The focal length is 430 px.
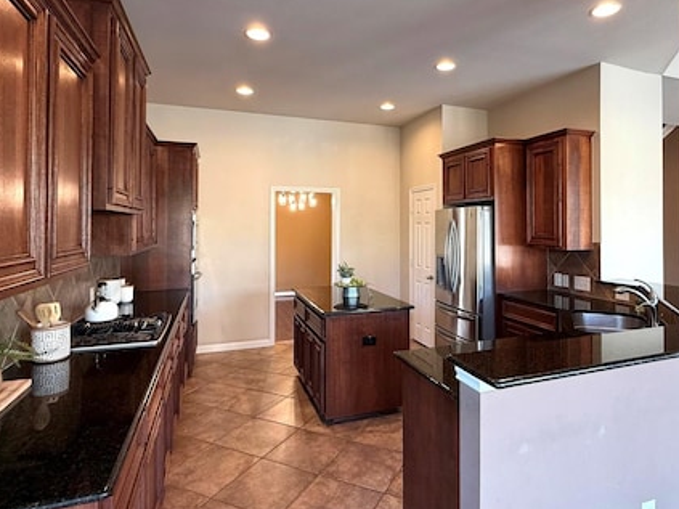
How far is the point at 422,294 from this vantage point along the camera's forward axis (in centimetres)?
543

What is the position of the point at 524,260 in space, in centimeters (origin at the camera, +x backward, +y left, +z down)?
(-413, -186, 5)

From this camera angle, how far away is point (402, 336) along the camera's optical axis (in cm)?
343

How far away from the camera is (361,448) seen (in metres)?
3.02

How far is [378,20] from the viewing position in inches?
108

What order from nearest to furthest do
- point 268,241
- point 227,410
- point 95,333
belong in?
1. point 95,333
2. point 227,410
3. point 268,241

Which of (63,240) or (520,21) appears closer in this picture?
(63,240)

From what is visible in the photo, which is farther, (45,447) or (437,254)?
(437,254)

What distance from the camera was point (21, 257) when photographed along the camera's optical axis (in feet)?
4.21

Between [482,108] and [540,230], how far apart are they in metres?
1.90

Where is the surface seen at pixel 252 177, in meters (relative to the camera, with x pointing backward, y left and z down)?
(-5.44, 1.07, -1.00)

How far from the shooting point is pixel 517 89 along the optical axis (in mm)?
4157

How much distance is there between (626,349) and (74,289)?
3.06 m

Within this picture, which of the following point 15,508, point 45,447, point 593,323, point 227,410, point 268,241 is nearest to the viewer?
point 15,508

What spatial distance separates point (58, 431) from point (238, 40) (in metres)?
2.78

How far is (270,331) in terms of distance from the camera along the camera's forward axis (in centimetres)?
564

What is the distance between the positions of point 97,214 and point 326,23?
6.17ft

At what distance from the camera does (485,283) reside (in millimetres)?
4036

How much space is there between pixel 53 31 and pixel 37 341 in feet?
4.18

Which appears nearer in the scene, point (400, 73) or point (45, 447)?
point (45, 447)

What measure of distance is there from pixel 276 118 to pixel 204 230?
5.49 ft

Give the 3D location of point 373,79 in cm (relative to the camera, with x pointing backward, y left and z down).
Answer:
(-396, -34, -170)

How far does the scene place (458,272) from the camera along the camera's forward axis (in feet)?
13.9
